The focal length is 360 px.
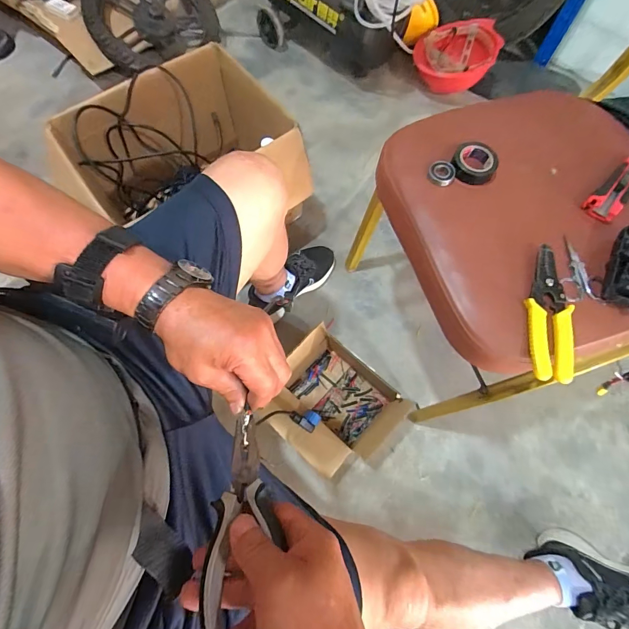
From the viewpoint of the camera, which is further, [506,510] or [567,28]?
[567,28]

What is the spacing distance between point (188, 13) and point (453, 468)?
59.84 inches

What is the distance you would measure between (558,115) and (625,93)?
3.210 feet

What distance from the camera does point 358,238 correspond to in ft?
2.838

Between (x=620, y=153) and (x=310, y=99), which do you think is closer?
(x=620, y=153)

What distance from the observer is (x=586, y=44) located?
1143 millimetres

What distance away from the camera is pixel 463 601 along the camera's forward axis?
50.3 cm

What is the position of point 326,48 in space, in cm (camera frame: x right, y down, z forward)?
(3.8, -81.3, 109.5)

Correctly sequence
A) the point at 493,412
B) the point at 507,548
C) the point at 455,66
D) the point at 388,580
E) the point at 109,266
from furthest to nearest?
the point at 455,66
the point at 493,412
the point at 507,548
the point at 388,580
the point at 109,266

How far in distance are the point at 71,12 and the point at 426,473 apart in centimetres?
156.1

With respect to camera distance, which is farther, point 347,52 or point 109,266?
point 347,52

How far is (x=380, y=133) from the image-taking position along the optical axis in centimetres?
109.4

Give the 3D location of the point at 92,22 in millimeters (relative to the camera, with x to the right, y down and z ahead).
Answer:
(-637, -837, 1034)

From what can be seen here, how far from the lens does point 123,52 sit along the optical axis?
101.2cm

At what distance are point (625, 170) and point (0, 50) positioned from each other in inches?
66.99

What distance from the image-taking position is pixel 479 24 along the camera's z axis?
1055 millimetres

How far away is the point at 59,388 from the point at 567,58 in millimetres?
1655

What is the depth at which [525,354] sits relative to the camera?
1.339ft

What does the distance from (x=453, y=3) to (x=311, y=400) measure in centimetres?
134.3

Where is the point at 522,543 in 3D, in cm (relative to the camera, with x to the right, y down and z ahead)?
(41.7, 46.0, 72.4)

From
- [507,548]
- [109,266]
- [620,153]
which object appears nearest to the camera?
[109,266]

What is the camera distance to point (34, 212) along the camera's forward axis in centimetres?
27.4

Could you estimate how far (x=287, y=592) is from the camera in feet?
0.688
